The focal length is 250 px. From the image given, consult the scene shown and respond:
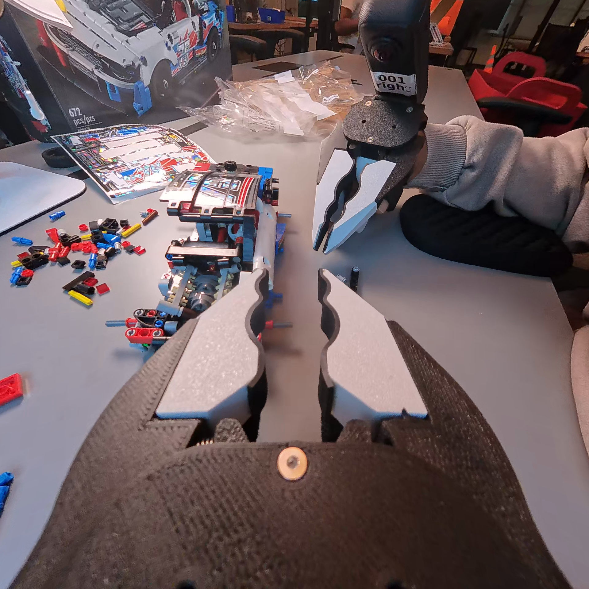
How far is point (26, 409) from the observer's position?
0.152 m

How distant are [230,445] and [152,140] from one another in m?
0.481

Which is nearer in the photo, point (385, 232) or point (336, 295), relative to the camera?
point (336, 295)

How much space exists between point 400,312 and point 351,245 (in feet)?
0.328

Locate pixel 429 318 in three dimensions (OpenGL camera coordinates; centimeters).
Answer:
(12.2, -2.2, -22.3)

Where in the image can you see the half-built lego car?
[223, 242]

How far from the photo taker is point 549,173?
268mm

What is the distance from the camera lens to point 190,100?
20.84 inches

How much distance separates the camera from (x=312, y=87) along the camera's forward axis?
1.775 feet

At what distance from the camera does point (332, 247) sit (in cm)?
24.0

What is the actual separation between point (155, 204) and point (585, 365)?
0.454 metres

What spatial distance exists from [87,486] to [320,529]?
0.047 metres

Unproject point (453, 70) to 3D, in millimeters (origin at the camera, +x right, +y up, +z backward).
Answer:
(773, 1089, -1199)

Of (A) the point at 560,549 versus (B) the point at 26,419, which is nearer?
(A) the point at 560,549

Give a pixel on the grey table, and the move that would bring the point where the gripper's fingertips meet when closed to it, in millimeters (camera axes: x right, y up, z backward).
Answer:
[446, 334], offset (131, -49, -60)

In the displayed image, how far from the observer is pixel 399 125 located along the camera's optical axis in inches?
9.01

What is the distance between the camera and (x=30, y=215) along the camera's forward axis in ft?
0.889

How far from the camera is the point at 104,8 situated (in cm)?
36.3
